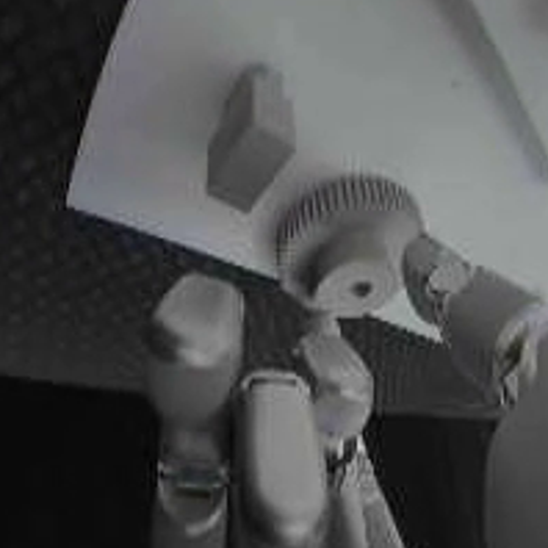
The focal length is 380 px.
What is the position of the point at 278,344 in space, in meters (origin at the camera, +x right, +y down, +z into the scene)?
(0.002, 0.032, 0.214)

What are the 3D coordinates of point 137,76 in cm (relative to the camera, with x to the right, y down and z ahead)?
(-3.8, -4.2, 9.7)

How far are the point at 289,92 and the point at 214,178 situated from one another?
3.1 centimetres

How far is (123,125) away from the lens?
107 millimetres

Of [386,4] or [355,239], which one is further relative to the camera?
[355,239]

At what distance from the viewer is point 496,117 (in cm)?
10.8

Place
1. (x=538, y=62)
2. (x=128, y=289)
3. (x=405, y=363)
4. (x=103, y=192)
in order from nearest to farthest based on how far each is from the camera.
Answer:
1. (x=538, y=62)
2. (x=103, y=192)
3. (x=128, y=289)
4. (x=405, y=363)

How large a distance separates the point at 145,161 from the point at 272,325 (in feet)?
0.339

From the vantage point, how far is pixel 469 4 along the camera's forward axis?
0.274 ft

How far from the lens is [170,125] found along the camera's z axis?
109 mm

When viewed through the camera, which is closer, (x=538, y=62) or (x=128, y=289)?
(x=538, y=62)

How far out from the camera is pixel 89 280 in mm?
159

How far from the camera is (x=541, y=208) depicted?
14.2cm

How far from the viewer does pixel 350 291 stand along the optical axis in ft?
0.454

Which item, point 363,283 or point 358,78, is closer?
point 358,78

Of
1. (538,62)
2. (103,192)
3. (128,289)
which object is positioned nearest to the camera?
(538,62)

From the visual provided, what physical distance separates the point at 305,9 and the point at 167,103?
42 mm

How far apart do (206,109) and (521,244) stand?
6.13 inches

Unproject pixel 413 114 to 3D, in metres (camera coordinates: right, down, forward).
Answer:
(0.041, -0.042, 0.110)

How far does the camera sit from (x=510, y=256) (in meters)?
0.168

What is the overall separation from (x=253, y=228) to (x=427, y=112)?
0.230ft

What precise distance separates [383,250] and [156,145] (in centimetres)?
7.9

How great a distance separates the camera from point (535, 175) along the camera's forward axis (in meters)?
0.126
